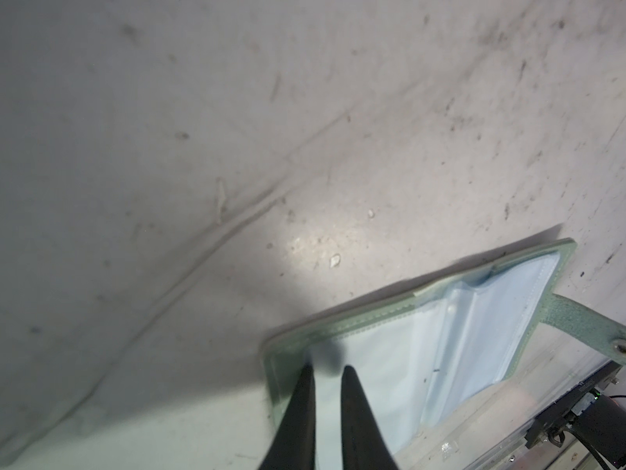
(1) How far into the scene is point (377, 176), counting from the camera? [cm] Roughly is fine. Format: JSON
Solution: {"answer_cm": 7}
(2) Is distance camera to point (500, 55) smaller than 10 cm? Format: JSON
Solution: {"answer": true}
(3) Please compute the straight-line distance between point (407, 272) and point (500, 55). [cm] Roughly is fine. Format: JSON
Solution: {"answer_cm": 7}
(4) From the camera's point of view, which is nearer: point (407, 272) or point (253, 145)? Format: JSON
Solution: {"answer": "point (253, 145)"}
